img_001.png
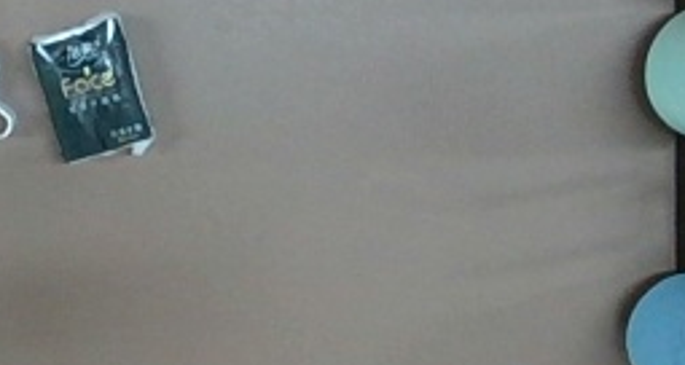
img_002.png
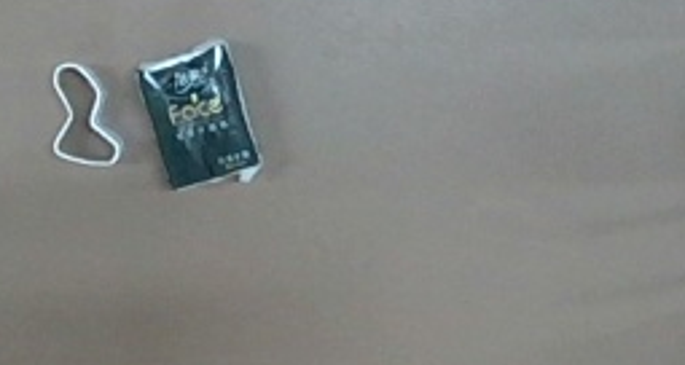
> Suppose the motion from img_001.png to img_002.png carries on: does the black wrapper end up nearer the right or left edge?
Right
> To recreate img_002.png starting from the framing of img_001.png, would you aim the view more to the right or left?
Left
